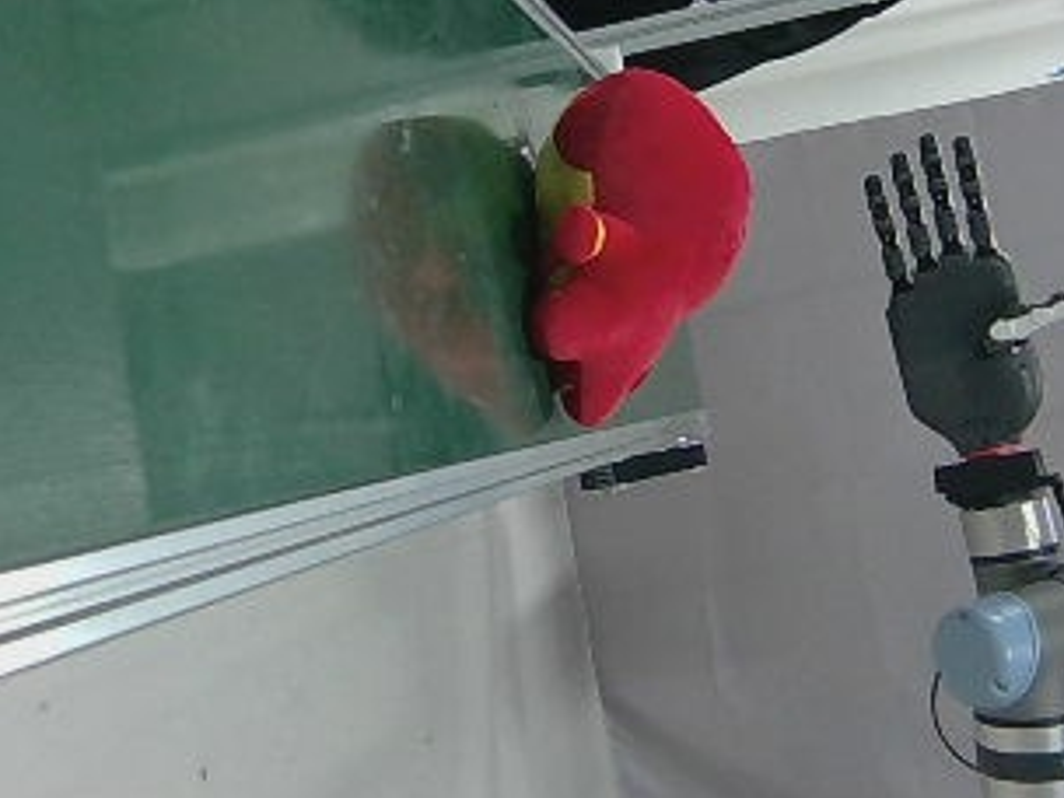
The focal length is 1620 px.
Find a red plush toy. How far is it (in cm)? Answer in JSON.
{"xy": [607, 271], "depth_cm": 83.0}
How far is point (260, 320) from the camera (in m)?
0.446
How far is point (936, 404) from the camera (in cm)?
134.0
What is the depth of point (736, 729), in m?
1.709
